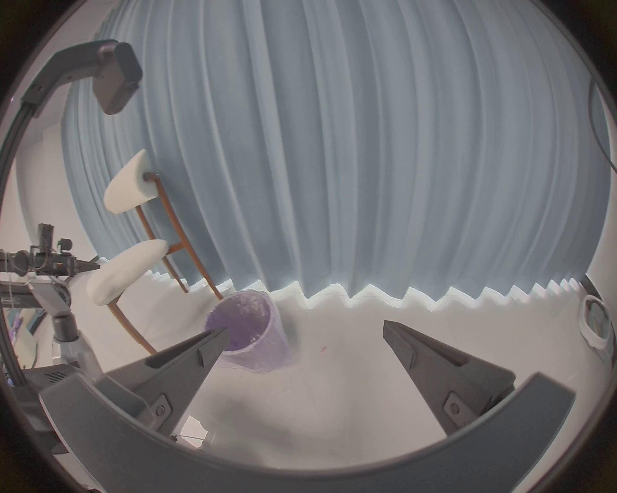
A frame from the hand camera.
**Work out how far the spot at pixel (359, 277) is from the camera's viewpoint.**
70 centimeters from the camera.

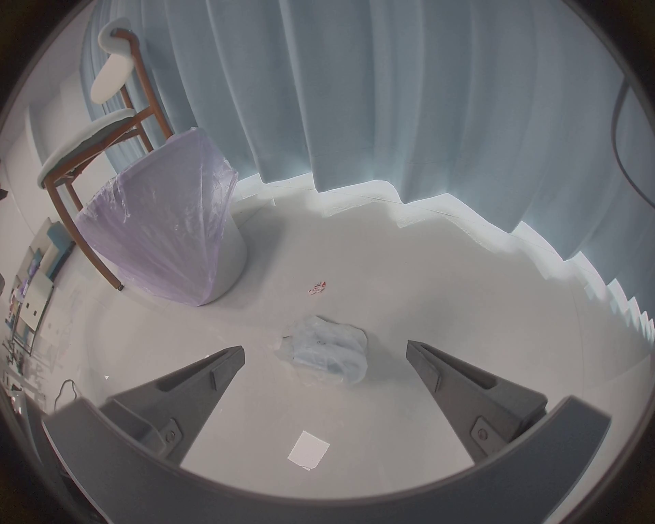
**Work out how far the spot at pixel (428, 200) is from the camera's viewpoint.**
40 centimeters from the camera.

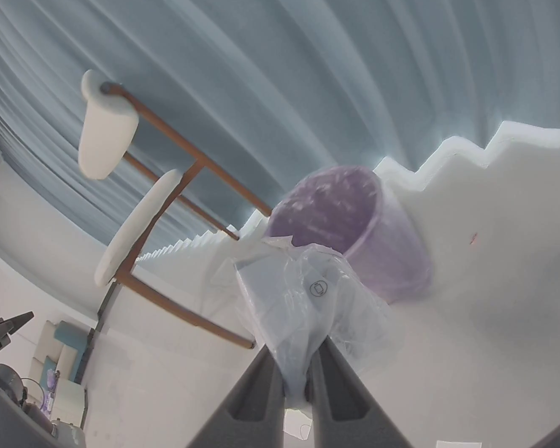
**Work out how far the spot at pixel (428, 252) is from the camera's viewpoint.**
41 centimeters from the camera.

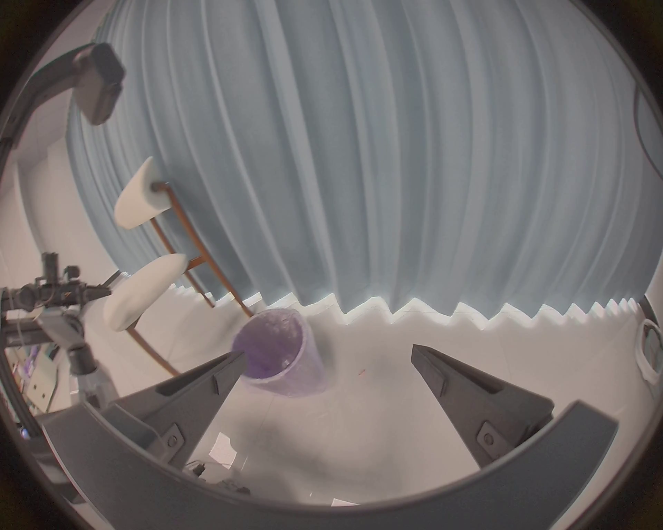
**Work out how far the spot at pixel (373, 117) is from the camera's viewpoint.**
34 centimeters from the camera.

